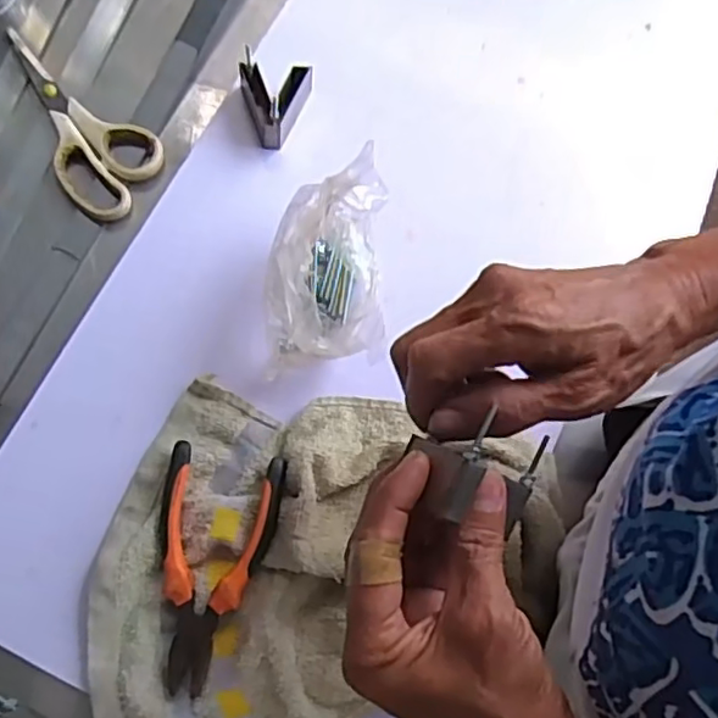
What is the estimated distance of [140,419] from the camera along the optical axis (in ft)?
1.608

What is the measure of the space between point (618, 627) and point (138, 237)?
0.405 metres

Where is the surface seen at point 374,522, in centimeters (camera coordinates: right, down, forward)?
(0.6, 6.7, 29.0)

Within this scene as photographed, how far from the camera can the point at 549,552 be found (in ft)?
1.447

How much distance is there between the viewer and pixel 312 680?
43.2 centimetres

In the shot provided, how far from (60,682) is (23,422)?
173 mm

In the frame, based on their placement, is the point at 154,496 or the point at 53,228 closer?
the point at 154,496

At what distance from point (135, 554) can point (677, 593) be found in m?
0.306

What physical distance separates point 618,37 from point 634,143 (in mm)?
92

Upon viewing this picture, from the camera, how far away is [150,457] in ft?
1.540

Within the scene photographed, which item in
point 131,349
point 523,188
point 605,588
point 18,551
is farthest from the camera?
point 523,188

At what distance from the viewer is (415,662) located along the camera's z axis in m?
0.274

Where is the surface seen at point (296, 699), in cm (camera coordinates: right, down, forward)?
(-3.8, 20.8, 42.5)

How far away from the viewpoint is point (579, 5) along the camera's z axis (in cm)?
61.6

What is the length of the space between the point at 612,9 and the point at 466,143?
16.7 centimetres

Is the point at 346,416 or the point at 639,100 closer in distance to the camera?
the point at 346,416

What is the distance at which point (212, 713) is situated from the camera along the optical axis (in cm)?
42.3

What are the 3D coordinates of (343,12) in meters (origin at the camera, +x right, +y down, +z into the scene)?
(-0.014, -0.267, 0.587)

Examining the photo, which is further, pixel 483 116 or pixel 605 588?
pixel 483 116

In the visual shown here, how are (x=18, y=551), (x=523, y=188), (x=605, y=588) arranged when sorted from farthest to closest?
(x=523, y=188)
(x=18, y=551)
(x=605, y=588)

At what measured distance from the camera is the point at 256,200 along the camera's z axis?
548 millimetres

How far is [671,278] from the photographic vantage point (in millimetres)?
332

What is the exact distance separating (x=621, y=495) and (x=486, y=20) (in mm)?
417
